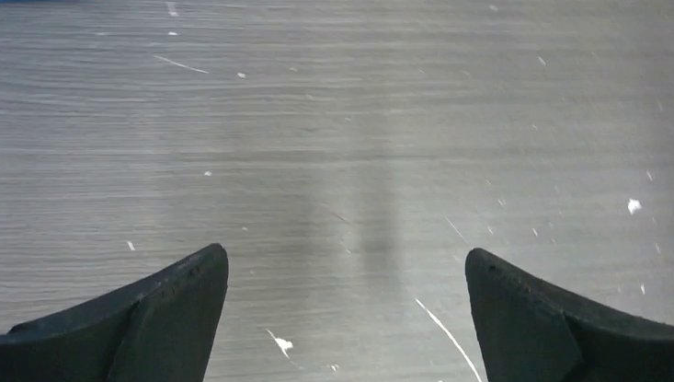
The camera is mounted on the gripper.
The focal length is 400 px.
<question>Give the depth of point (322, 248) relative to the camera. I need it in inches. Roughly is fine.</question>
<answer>It's 11 in away.</answer>
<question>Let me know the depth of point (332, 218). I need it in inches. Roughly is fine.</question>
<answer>That's 11 in.</answer>
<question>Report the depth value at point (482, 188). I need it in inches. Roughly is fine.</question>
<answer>About 11 in.</answer>
